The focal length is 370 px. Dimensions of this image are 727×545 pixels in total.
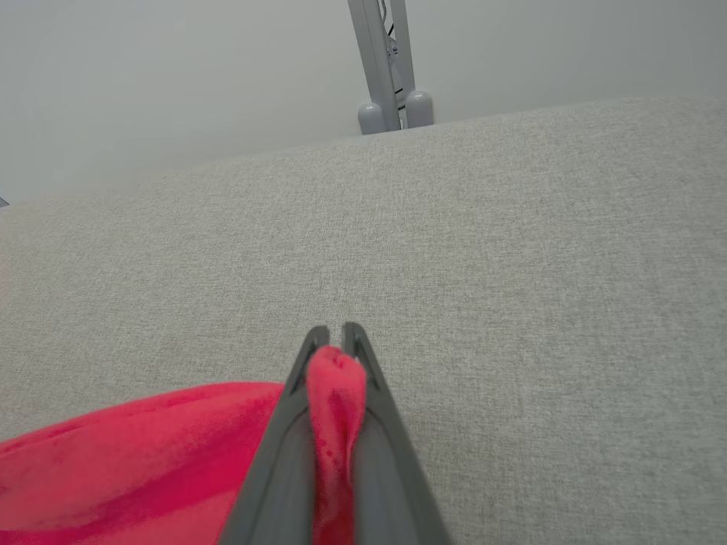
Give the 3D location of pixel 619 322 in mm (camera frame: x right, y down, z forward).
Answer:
(115, 23, 174)

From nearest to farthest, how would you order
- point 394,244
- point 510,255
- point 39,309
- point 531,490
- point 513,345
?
point 531,490 → point 513,345 → point 510,255 → point 394,244 → point 39,309

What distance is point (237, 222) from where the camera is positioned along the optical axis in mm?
281

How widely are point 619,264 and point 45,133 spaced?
2.960ft

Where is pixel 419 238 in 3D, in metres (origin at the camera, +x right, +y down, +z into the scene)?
(0.033, -0.020, 0.229)

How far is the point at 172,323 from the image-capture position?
0.748ft

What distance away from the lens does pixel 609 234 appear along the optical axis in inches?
8.11

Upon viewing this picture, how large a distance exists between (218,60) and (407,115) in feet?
0.937

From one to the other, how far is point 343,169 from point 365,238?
86 millimetres

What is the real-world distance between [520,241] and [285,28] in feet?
1.510

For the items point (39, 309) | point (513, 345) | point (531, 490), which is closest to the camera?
point (531, 490)

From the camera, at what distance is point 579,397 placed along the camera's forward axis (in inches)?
6.20

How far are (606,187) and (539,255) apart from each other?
2.57 inches

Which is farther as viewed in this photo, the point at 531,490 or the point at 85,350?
the point at 85,350

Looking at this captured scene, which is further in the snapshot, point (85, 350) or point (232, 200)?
point (232, 200)

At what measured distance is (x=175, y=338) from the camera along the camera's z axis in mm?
220

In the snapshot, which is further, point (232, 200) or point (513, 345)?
point (232, 200)

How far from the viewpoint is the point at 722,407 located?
146 mm

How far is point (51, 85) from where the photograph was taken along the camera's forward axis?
1.924ft

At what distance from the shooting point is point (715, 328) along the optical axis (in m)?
0.165

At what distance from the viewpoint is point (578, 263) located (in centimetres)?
19.8

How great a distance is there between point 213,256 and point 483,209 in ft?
0.596

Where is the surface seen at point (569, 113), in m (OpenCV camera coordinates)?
(0.148, -0.115, 0.289)
